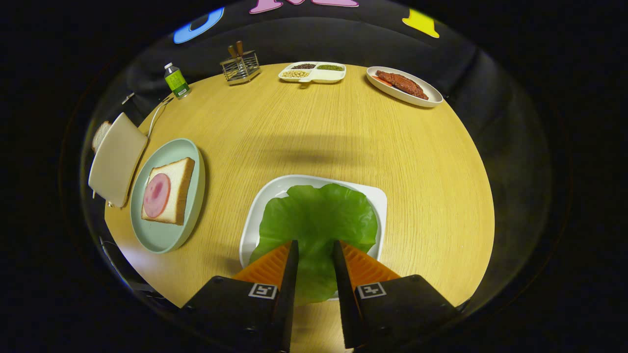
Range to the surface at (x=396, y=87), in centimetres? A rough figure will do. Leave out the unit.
30
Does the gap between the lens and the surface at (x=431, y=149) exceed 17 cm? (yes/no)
Yes.
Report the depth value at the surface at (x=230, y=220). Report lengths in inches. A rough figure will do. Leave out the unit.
7
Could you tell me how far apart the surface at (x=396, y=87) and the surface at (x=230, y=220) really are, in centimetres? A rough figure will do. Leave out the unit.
47
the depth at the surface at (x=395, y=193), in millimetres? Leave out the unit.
182
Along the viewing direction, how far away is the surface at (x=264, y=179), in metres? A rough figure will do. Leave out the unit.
0.20
